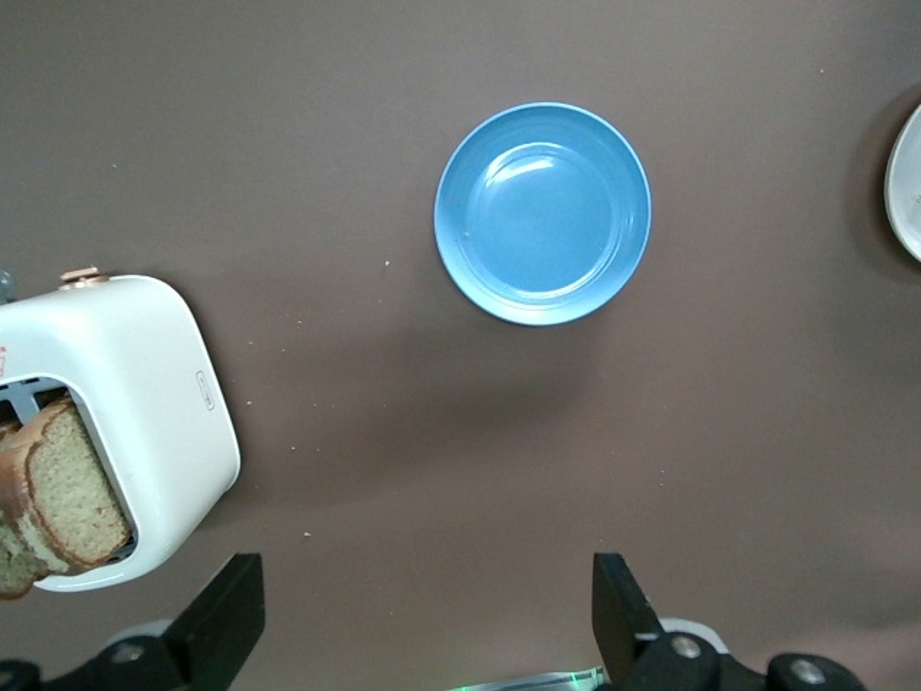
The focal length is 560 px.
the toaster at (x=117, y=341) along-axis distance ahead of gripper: 25 cm
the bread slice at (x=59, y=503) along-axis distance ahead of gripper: 19 cm
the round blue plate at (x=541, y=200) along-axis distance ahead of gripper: 37 cm
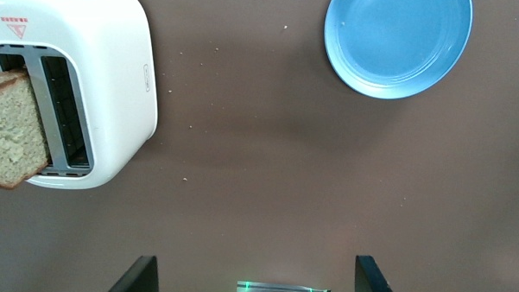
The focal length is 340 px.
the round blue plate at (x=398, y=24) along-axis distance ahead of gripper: 32 cm
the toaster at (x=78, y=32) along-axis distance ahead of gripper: 17 cm
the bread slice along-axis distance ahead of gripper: 18 cm
